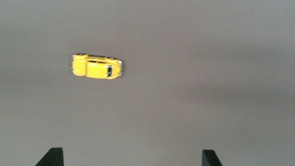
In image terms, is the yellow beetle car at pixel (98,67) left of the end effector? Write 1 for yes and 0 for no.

1

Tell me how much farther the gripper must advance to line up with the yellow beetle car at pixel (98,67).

~13.5 inches

